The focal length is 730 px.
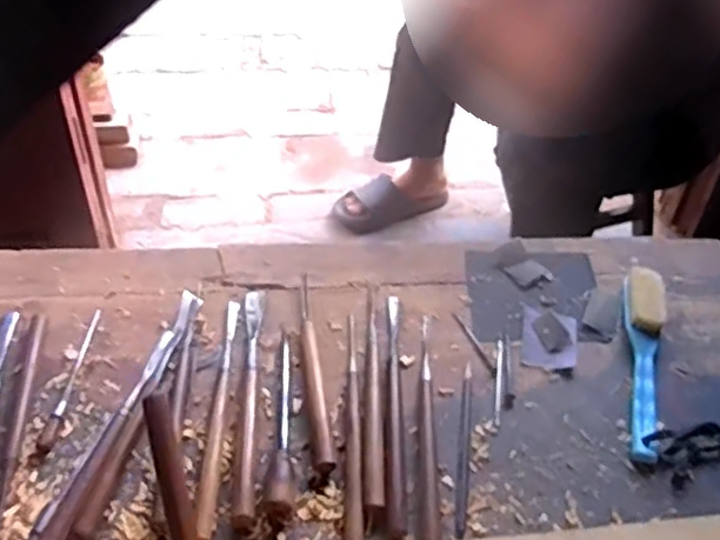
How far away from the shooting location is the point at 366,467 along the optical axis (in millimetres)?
652

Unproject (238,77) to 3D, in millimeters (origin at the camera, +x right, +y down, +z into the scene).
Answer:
(-353, -566, 2077)

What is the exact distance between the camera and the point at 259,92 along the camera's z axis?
202.1 cm

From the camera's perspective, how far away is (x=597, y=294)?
804 millimetres

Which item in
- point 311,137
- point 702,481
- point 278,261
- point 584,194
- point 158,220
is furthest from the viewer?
point 311,137

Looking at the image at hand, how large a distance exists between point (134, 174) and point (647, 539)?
1431 millimetres

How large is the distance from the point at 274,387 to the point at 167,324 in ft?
0.46

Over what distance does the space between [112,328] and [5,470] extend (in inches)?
6.52

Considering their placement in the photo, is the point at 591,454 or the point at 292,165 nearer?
the point at 591,454

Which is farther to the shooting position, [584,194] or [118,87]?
[118,87]

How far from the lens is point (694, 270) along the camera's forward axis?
0.84 m

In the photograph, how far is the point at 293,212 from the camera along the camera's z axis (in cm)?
164.0

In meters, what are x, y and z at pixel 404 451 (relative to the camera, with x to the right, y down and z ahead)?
(0.040, 0.157, 0.671)

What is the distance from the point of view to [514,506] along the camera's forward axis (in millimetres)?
646

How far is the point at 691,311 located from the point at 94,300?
640 mm

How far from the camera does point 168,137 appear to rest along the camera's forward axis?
6.097 ft

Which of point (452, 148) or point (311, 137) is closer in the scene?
point (452, 148)

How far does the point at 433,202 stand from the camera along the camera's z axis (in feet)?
5.52

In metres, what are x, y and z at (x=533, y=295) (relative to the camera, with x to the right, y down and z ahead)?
(0.190, 0.025, 0.804)

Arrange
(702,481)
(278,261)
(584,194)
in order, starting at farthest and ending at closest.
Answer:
(584,194)
(278,261)
(702,481)

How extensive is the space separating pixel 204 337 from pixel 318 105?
4.379 ft

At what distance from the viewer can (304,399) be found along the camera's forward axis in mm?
706

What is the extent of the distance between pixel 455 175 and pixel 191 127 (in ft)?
2.34
